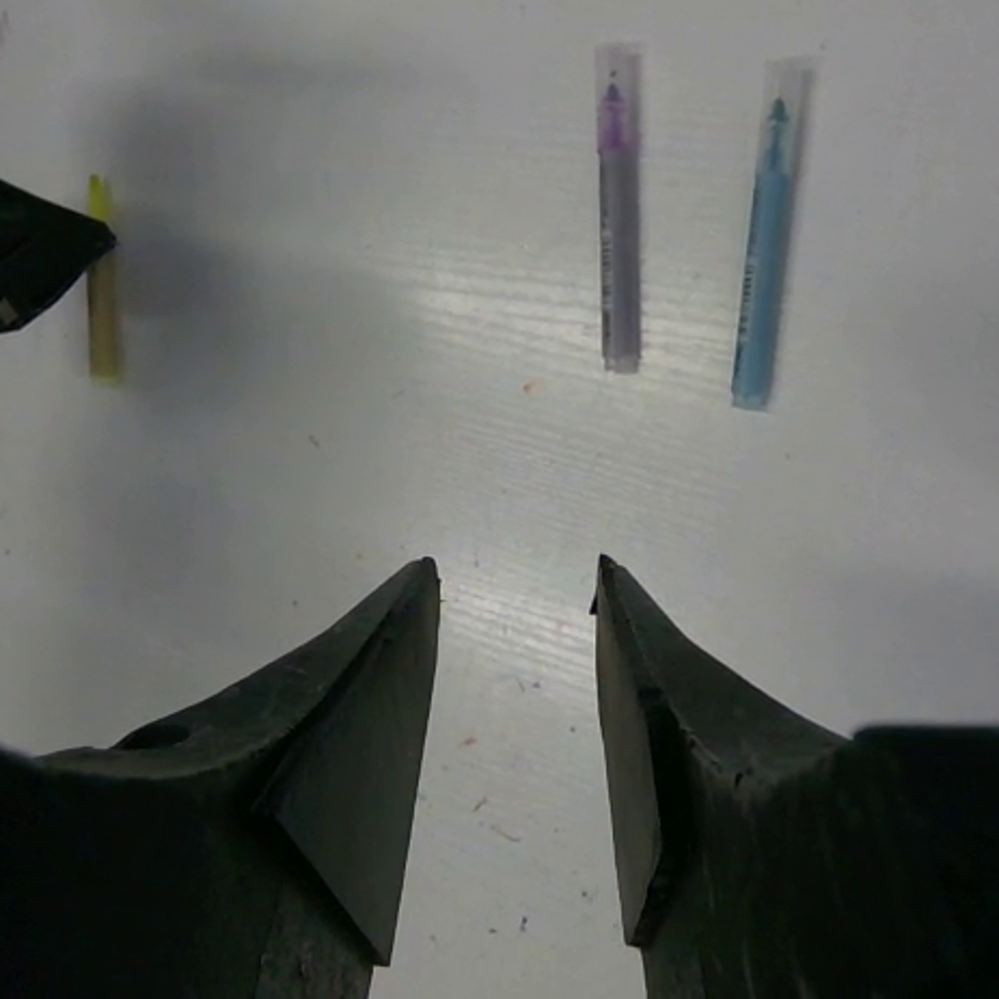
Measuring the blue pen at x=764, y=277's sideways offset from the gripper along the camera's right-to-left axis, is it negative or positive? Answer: negative
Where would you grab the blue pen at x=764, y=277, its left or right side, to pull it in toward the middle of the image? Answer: left
